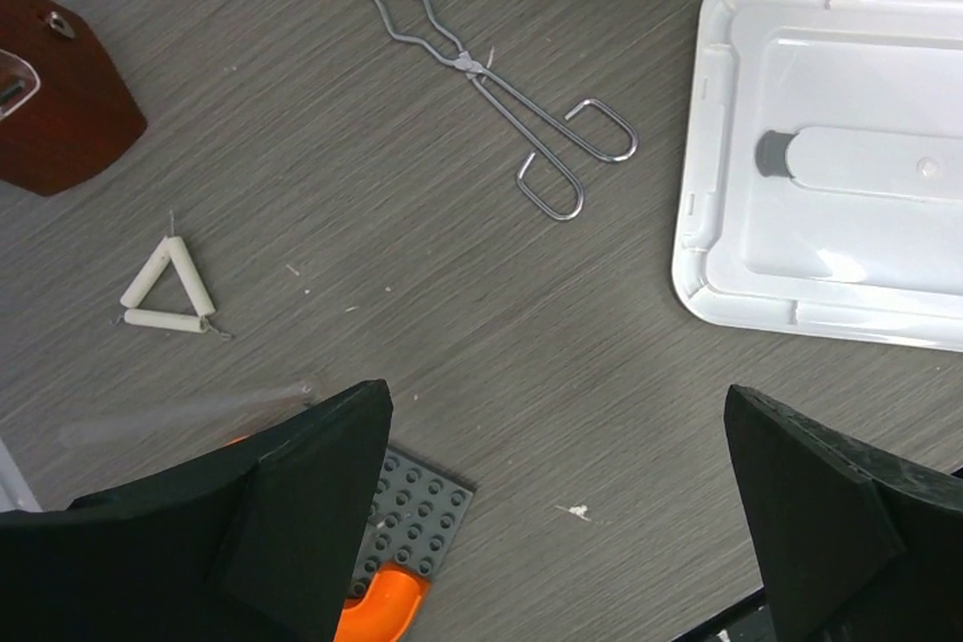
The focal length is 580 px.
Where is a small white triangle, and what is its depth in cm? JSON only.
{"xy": [170, 253], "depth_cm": 37.7}
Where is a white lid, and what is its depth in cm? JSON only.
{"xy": [902, 234], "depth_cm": 34.9}
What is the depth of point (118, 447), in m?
0.392
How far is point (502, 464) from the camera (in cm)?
37.1
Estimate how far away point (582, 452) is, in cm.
36.6
